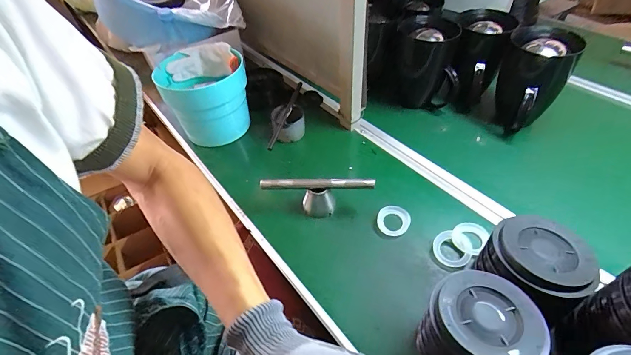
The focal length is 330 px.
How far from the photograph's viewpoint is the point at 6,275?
0.561 ft

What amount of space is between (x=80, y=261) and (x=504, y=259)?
0.458 meters

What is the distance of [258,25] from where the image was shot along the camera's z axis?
980 millimetres

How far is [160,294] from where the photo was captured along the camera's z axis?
39.8 centimetres

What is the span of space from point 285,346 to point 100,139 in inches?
8.47

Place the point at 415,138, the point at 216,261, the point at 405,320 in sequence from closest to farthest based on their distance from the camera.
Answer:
the point at 216,261 < the point at 405,320 < the point at 415,138

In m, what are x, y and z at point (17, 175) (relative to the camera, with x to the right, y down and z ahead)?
(-0.160, -0.001, 0.176)

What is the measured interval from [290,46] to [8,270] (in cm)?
83.0

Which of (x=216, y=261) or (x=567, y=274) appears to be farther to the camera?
(x=567, y=274)

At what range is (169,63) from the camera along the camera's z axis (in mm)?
763

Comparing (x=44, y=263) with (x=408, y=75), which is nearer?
(x=44, y=263)

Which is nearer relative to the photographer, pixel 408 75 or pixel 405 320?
pixel 405 320

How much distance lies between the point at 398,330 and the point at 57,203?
43.7 cm

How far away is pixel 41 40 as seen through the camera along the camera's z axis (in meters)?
0.210

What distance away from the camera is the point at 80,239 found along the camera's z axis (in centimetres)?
21.7

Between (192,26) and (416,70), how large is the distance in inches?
22.56

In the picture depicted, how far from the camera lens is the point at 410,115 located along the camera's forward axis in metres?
0.821

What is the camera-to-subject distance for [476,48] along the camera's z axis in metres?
0.714

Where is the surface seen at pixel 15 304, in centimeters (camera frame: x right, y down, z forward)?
(-16.1, 6.8, 17.6)

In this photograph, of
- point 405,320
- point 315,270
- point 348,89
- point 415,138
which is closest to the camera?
point 405,320

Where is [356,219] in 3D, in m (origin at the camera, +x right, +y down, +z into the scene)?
(0.074, 0.077, 0.598)

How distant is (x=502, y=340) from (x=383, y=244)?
0.229 metres

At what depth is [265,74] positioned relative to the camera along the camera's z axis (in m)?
0.885
